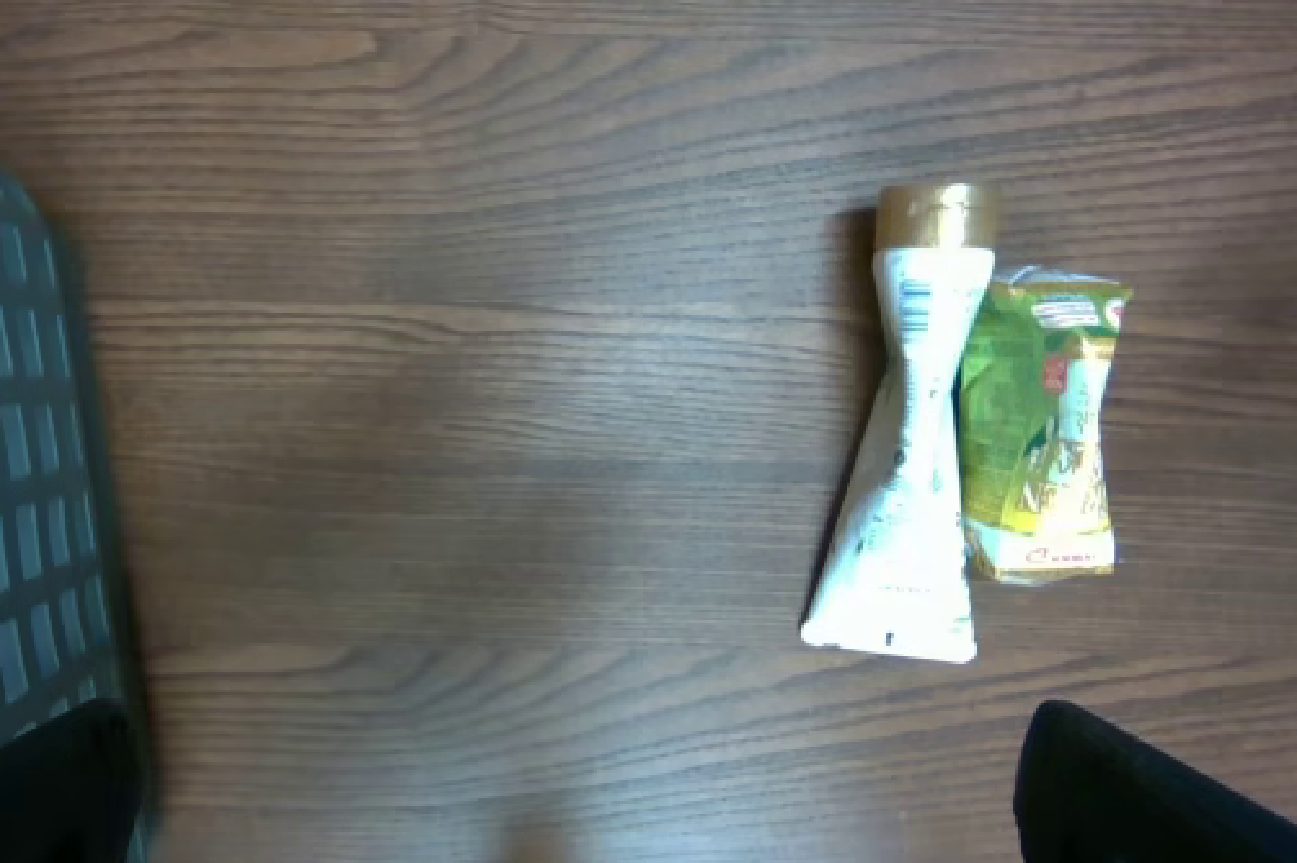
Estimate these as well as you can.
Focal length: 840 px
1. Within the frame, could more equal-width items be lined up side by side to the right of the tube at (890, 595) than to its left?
no
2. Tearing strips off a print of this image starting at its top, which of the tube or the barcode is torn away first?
the barcode
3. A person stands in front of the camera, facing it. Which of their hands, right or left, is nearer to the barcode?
left
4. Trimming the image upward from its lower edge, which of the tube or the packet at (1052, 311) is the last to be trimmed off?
the packet
